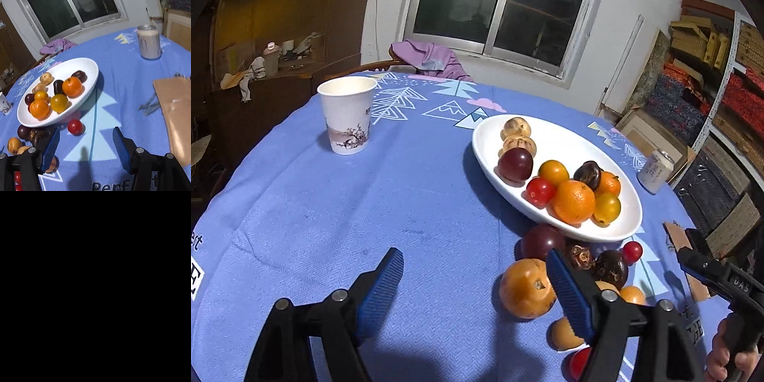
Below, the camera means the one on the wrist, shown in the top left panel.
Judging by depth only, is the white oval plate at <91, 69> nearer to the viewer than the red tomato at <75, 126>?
No.

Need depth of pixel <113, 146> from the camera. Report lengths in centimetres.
14.6 centimetres.

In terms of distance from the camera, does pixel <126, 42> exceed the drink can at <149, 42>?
Yes.

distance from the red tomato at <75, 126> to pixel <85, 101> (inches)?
2.9 inches.

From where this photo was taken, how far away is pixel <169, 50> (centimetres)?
25.9 centimetres.

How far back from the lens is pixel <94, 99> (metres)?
0.232 metres.

